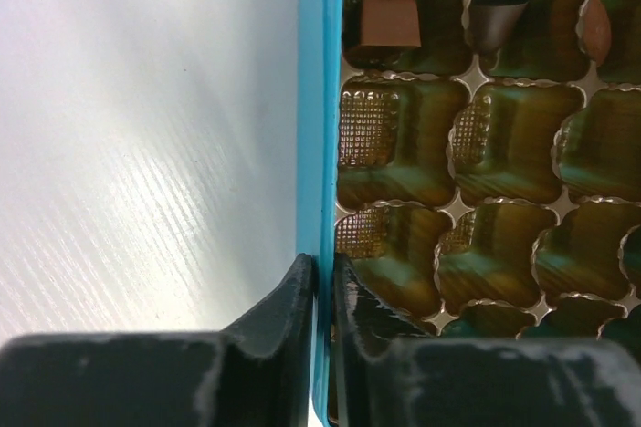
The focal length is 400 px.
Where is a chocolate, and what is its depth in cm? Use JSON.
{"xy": [388, 36], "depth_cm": 14.7}
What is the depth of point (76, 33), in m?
0.137
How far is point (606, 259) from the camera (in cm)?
17.5
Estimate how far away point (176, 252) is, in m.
0.168
